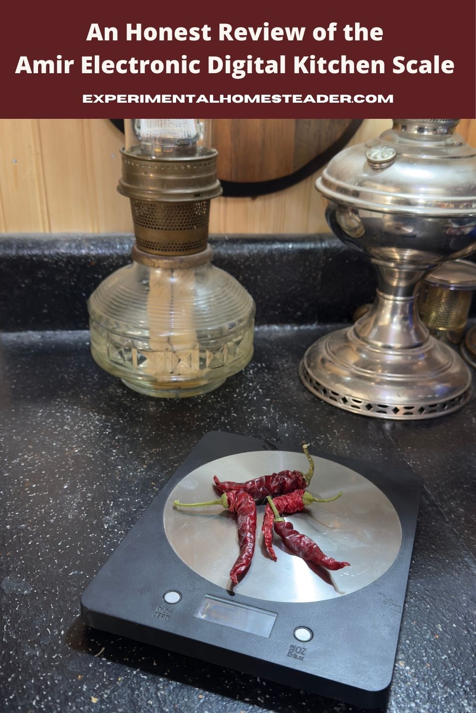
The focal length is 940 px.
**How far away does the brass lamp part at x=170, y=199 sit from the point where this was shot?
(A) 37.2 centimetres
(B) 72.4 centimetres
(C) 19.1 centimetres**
B

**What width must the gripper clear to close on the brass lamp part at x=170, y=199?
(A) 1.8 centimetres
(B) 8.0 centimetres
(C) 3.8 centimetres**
B

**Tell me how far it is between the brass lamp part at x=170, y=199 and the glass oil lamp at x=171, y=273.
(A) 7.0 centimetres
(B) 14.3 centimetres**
A

